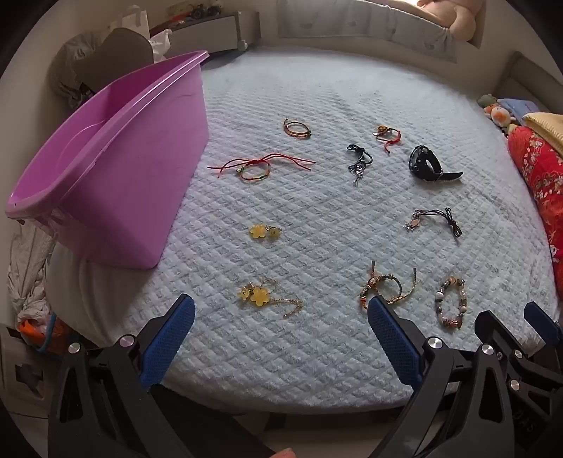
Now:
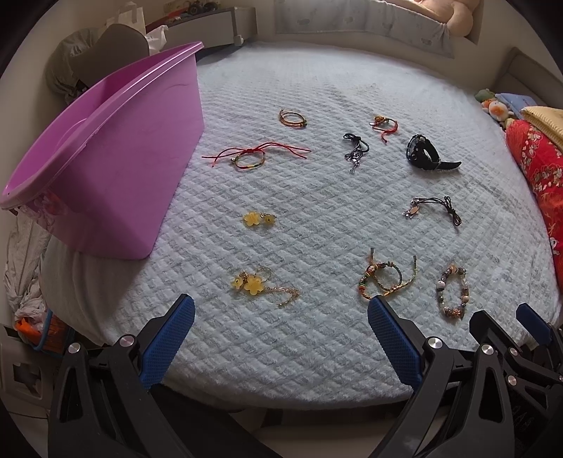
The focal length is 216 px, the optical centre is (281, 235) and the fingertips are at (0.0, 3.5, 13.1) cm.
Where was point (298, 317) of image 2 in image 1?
[302, 327]
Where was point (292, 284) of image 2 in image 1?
[296, 296]
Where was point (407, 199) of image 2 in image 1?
[409, 211]
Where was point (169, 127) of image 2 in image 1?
[175, 138]
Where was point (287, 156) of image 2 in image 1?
[291, 167]
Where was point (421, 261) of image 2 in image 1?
[421, 273]
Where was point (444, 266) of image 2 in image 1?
[443, 277]
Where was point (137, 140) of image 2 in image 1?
[145, 153]
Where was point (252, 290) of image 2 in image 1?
[258, 301]
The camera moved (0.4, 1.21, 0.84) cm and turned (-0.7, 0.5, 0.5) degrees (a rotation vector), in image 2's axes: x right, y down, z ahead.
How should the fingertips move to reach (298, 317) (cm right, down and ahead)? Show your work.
Match in image 1: (302, 327)
Lens distortion: small
Without the rotation = (302, 327) rotated by (0.7, -0.5, -0.5) degrees = (301, 324)
Shift in y = 324 - 317 = 7 px, too small to triangulate
Depth ≈ 20.7 cm
Right of the camera ≈ 1.7 cm
Down from the camera ≈ 8.2 cm
From the fingertips = (right, down, depth) - fingertips = (1.7, 8.2, 20.7) - (0.0, 3.5, 13.1) = (1.7, 4.7, 7.6) cm
Between the fingers? no
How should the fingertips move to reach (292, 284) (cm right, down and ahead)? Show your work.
Match in image 1: (296, 296)
Lens distortion: small
Without the rotation = (296, 296) rotated by (0.7, -0.5, -0.5) degrees = (295, 293)
Shift in y = 293 - 284 = 9 px, too small to triangulate
Depth ≈ 22.5 cm
Right of the camera = (x - centre x) · depth / focal length = (292 - 281) · 22.5 / 216 = 1.1 cm
Down from the camera = (y - centre y) · depth / focal length = (284 - 235) · 22.5 / 216 = 5.1 cm
From the fingertips = (right, down, depth) - fingertips = (1.1, 5.1, 22.5) - (0.0, 3.5, 13.1) = (1.1, 1.6, 9.4) cm
Between the fingers? no
